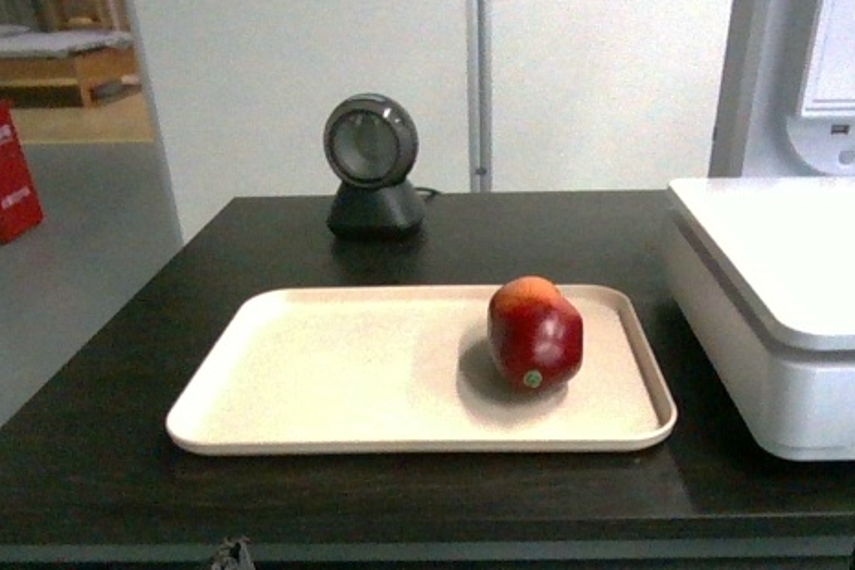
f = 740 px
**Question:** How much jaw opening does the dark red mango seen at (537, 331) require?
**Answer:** Just about 5.8cm.

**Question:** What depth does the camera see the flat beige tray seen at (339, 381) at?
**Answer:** Maybe 49.4cm.

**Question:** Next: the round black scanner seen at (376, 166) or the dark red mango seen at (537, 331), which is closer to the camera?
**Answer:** The dark red mango is the nearer one.

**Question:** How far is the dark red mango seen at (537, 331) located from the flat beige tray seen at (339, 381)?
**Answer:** Somewhere around 14.1cm.

